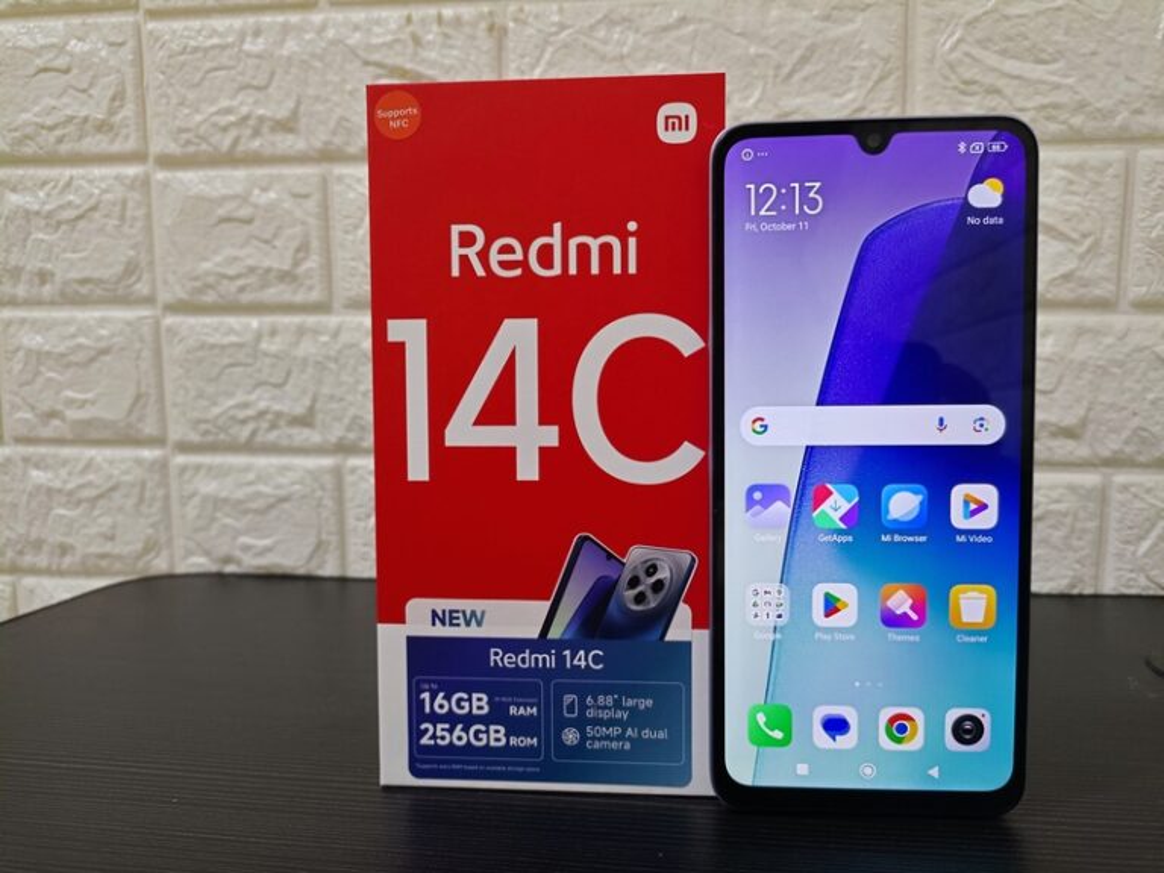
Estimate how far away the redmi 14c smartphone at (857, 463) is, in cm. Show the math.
Edges: (873, 119), (873, 794)
Physical size parallel to the image plane ~ 16.6 cm
Size in pixels = 794 - 119 = 675 px
Focal length ~ 840 px
Distance = focal length * physical size / size in pixels = 840 * 16.6 / 675 = 20.7 cm
